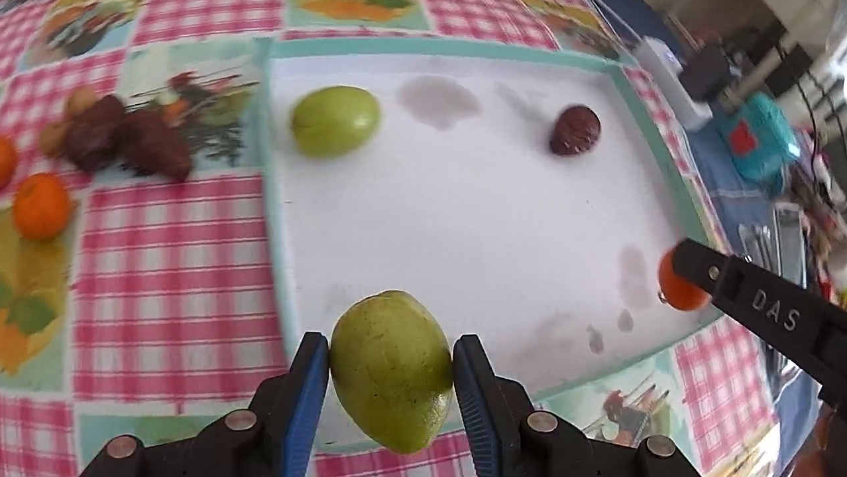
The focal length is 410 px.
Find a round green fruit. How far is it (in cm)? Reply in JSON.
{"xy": [336, 119], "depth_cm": 20.2}
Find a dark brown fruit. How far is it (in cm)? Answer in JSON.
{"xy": [575, 130], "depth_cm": 24.7}
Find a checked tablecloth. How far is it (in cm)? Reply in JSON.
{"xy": [166, 261], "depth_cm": 18.9}
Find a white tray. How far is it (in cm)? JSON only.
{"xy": [466, 194], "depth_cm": 23.6}
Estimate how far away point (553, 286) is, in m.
0.22
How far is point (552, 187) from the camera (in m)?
0.25
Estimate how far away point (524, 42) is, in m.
0.31
